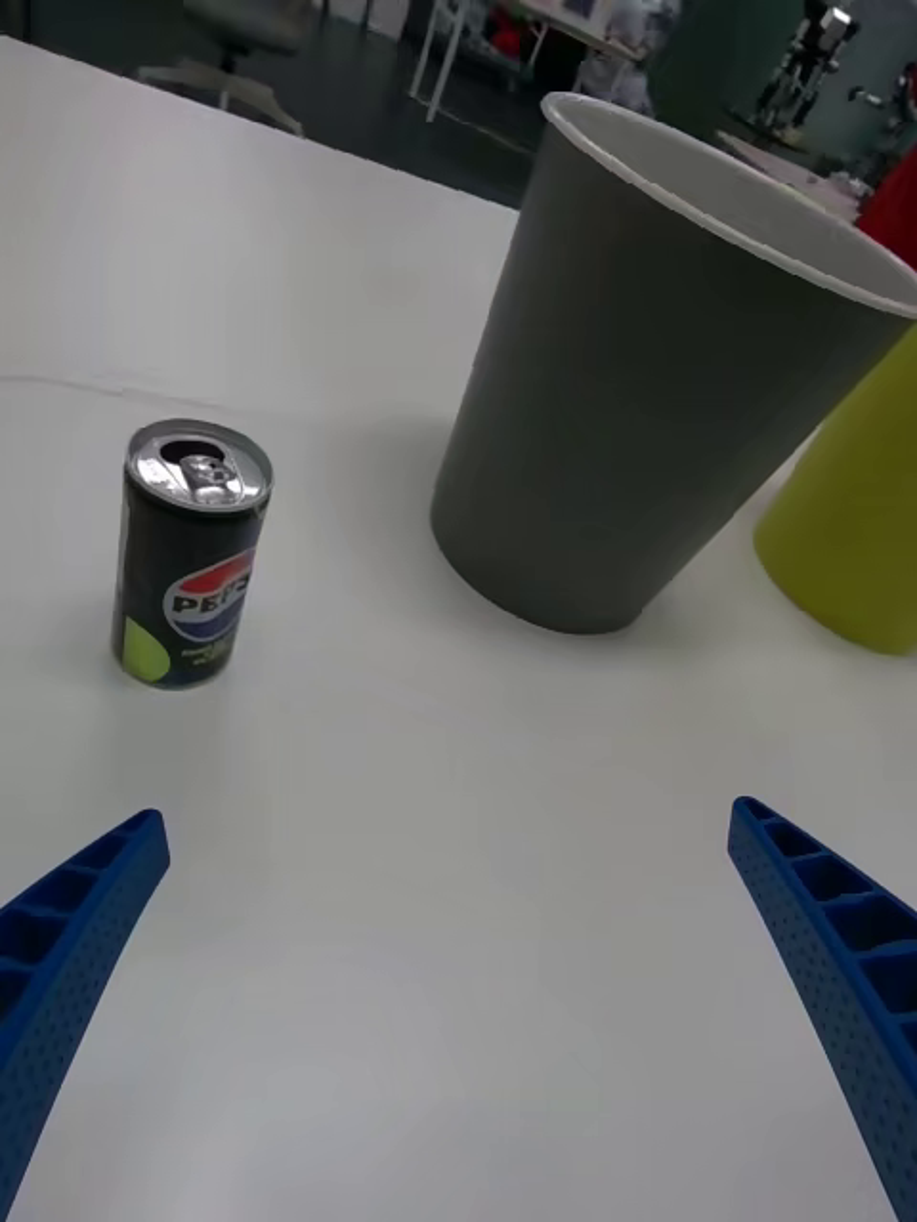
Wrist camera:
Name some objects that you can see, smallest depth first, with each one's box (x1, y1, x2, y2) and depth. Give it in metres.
1. black pepsi can: [113, 418, 273, 687]; 0.264 m
2. gray cup: [432, 94, 917, 634]; 0.305 m
3. yellow cup: [755, 327, 917, 655]; 0.531 m
4. gray office chair: [138, 0, 309, 136]; 2.809 m

